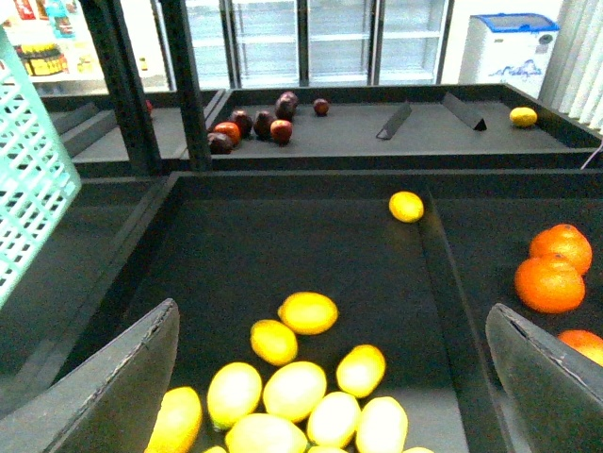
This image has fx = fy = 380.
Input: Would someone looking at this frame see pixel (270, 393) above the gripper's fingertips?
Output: No.
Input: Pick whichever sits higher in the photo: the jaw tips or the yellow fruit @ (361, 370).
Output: The jaw tips.
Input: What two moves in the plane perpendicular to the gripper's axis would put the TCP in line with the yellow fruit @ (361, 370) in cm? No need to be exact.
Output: 7cm to the right, then 35cm down.
